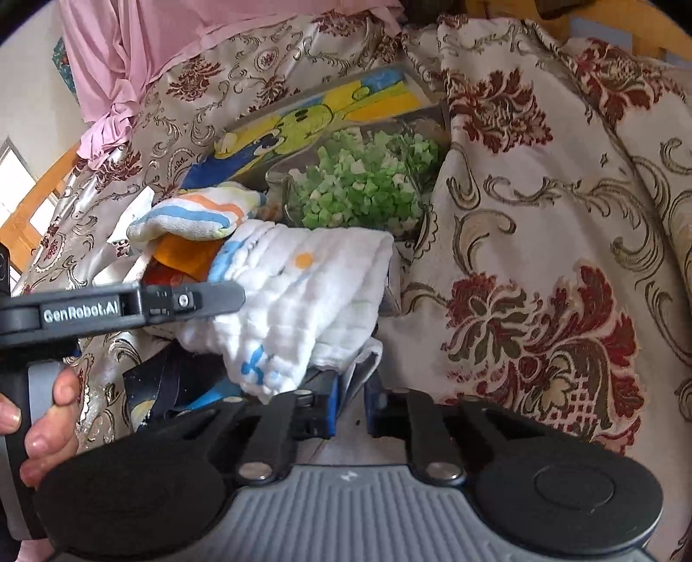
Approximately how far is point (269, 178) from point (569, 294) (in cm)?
26.0

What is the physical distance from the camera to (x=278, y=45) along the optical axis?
1.713ft

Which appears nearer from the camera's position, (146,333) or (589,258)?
(589,258)

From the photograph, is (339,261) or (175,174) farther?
(175,174)

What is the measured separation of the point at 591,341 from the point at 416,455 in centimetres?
13.1

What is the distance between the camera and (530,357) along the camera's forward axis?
0.16m

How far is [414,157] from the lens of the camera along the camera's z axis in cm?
25.2

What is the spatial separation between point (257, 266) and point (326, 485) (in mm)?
168

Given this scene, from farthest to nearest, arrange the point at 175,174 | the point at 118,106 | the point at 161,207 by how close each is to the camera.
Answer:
the point at 118,106
the point at 175,174
the point at 161,207

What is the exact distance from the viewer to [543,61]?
22.3 cm

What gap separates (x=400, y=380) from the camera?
19.5 centimetres

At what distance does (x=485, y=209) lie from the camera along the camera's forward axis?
241 mm

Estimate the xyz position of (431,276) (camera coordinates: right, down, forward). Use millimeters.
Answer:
(57, -17, 221)

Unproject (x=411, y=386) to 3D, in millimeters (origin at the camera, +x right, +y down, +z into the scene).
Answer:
(37, 53, 190)

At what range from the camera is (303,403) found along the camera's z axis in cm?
9.3

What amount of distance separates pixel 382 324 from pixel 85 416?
292 mm

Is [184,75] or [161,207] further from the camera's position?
[184,75]

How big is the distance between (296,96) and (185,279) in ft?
1.36

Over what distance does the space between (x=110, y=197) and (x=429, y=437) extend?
2.081 ft

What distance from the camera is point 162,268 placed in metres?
0.25

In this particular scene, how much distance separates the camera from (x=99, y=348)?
0.862 feet

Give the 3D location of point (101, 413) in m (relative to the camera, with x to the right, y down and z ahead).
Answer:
(-0.236, 0.107, 0.221)

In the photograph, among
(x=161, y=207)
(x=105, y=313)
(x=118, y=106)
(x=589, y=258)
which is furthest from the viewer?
(x=118, y=106)
